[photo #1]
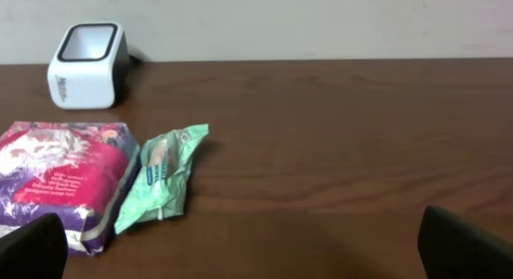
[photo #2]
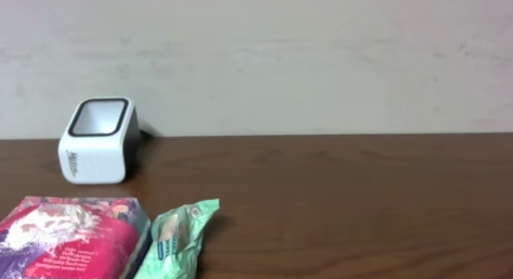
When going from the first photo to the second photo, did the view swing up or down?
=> up
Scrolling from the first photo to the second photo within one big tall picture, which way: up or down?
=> up
